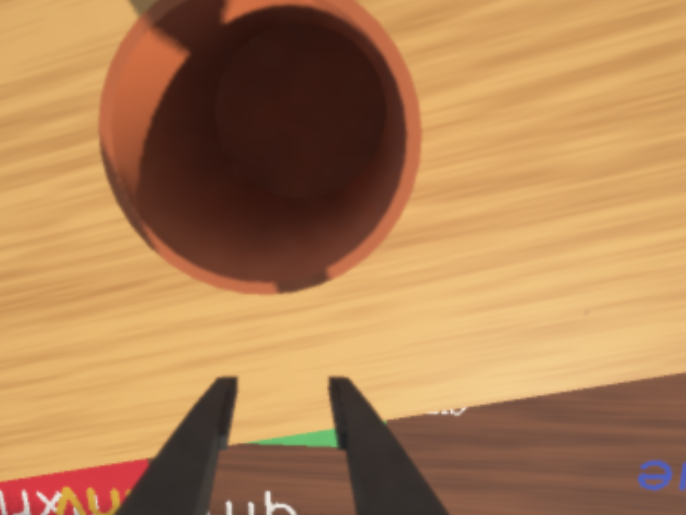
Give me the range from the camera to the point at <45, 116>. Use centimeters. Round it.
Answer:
20 centimeters
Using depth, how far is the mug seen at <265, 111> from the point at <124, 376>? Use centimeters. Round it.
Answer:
13 centimeters
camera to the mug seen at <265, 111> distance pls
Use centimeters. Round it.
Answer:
20 centimeters
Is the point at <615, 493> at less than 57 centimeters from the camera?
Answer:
yes
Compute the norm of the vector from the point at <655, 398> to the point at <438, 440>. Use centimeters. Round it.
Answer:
9 centimeters
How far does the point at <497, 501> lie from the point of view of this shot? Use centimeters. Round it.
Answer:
25 centimeters
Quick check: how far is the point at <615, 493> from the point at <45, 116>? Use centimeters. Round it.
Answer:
28 centimeters
